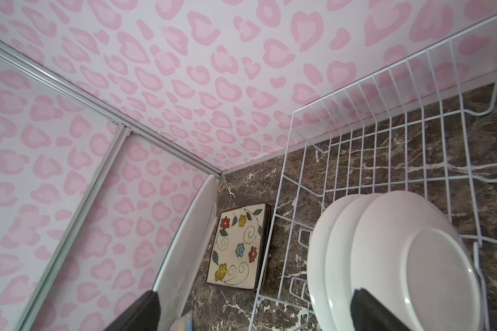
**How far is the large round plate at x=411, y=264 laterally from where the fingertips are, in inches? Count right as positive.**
+6.4

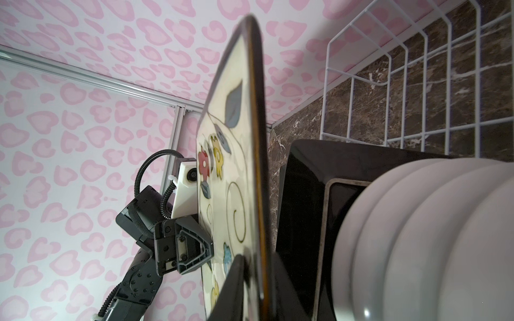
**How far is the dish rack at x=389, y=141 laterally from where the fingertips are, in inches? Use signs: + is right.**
+9.2

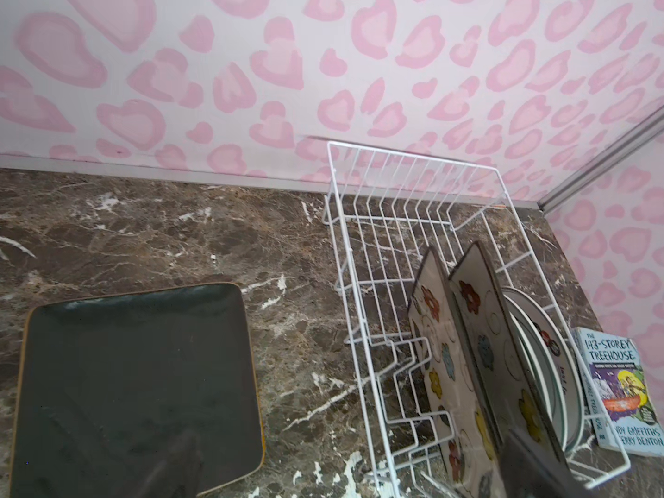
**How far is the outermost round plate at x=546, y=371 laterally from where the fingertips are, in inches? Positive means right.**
+8.0

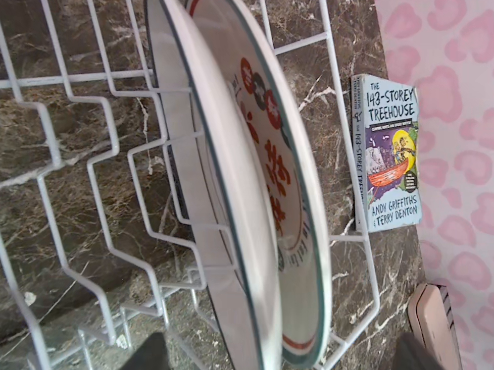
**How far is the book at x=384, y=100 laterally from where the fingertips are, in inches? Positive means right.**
+6.1

